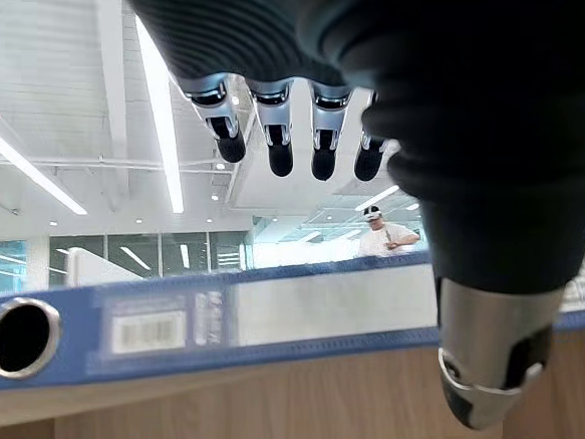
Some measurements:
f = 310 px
Which has the larger distance to the camera, point (296, 273) or point (411, 152)?
=> point (296, 273)
depth check: point (304, 333) beyond point (265, 398)?
=> no
quick check: point (500, 292) or point (21, 396) closer to cam?
=> point (500, 292)
Has point (419, 282) got more than 0.3m of space between it and the camera?
=> no
